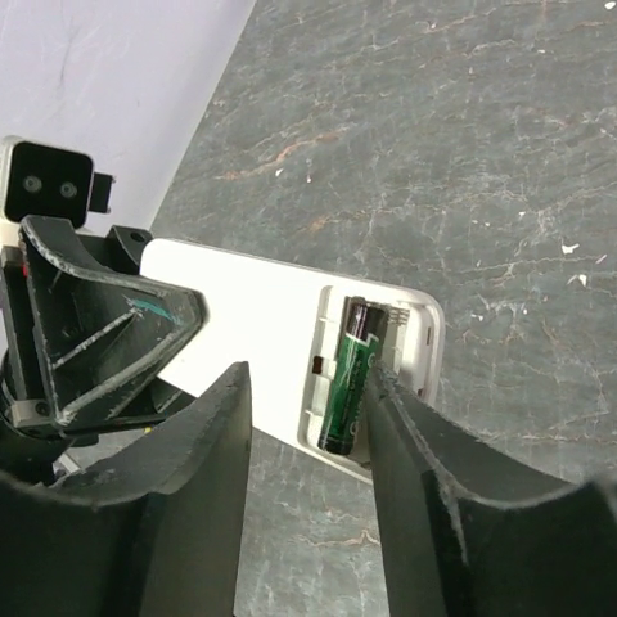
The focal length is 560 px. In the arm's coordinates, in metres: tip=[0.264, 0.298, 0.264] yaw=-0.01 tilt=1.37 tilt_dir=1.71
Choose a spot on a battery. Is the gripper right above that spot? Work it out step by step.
Battery: pixel (365, 318)
Spot straight below the gripper: (329, 381)
Offset right in the image ≈ 0.015 m
Offset up in the image ≈ 0.014 m
Image right, in the arm's axes = (cos(yaw), sin(yaw)) = (cos(-0.01), sin(-0.01)) = (1.000, -0.010)
Image up, in the arm's axes = (-sin(yaw), cos(yaw)) = (0.010, 1.000)
Move = offset right * image right + offset up * image up = 0.015 * (1.000, -0.010) + 0.014 * (0.010, 1.000) = (0.015, 0.014) m
Target = tip + move = (0.264, 0.298) + (0.015, 0.014) = (0.279, 0.312) m
Distance to move = sqrt(0.015^2 + 0.014^2) = 0.021 m
Lined up (within 0.02 m)? 0.021 >= 0.02, so no
